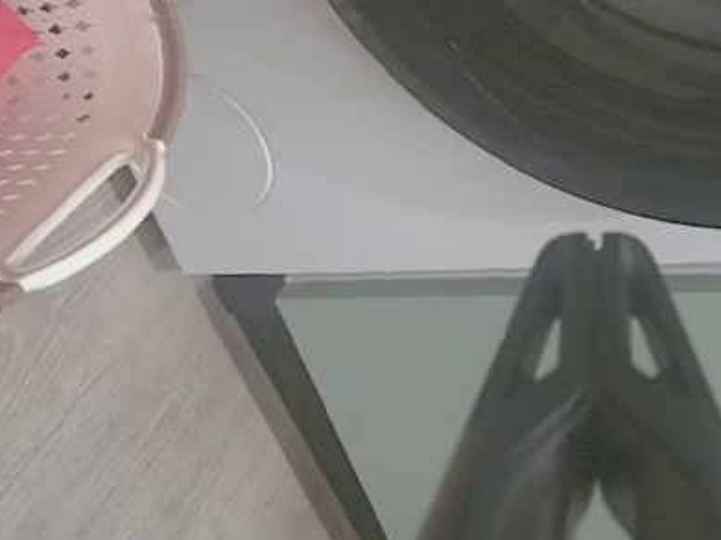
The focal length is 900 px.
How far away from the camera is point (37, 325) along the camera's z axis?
2.300 feet

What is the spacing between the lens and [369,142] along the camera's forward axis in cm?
61.8

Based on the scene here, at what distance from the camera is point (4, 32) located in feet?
1.834

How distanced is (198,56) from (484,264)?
234mm

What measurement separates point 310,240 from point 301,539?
407 millimetres

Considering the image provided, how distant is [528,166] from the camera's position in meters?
0.525

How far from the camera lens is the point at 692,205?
50.0 centimetres

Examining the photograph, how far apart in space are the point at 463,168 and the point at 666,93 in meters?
0.161

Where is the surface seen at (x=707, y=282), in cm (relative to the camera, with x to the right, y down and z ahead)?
(24.0, 1.1, 60.3)

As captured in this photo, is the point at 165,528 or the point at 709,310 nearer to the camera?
the point at 709,310

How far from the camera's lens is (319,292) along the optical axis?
2.483 feet

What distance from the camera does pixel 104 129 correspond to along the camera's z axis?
1.852 ft

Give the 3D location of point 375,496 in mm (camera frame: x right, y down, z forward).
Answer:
(18, 217, 904)

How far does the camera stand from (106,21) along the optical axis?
0.573 meters

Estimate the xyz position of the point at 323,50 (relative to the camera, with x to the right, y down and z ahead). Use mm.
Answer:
(-22, -138, 587)

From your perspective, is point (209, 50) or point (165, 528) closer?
point (209, 50)

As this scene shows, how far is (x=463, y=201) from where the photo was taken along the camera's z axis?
2.034ft

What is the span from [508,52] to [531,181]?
0.115 m

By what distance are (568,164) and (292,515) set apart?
57.7 centimetres

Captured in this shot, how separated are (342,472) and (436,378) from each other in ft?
0.654

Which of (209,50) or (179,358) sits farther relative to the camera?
(179,358)
